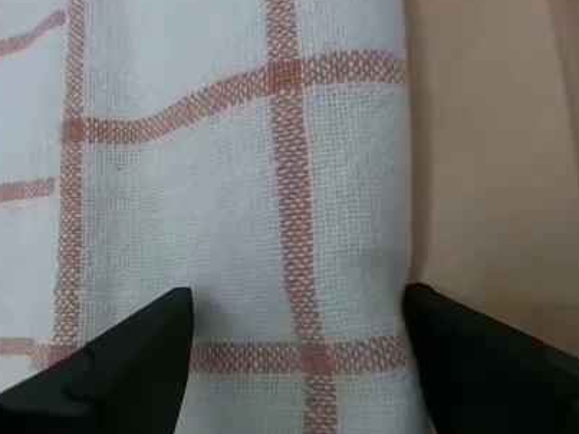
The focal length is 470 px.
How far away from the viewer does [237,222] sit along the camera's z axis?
109 millimetres

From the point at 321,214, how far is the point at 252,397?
45 mm

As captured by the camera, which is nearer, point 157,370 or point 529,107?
point 157,370

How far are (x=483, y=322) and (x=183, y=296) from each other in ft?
0.193

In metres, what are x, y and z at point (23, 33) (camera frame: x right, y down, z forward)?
(-0.088, -0.061, 0.150)

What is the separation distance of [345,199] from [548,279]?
0.162 feet

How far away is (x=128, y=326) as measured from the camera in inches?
3.12

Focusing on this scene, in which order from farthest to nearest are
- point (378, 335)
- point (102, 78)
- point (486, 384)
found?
point (102, 78) → point (378, 335) → point (486, 384)

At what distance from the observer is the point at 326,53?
4.15 inches

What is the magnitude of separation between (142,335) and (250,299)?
35mm

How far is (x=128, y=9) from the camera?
13.4 cm

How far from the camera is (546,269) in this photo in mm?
107

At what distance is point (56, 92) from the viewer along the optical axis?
0.450ft

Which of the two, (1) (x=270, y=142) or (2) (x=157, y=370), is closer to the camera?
(2) (x=157, y=370)

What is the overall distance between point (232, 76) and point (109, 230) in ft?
0.174

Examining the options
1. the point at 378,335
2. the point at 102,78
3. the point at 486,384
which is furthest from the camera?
the point at 102,78

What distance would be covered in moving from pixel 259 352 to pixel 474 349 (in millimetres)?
48

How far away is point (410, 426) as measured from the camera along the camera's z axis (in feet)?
0.318

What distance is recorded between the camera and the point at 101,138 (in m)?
0.130

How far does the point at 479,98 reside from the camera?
0.117m

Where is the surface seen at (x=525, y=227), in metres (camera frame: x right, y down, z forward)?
(0.054, 0.003, 0.110)

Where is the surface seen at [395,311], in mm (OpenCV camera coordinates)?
(23, 20, 101)

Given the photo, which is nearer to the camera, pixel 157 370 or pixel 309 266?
pixel 157 370
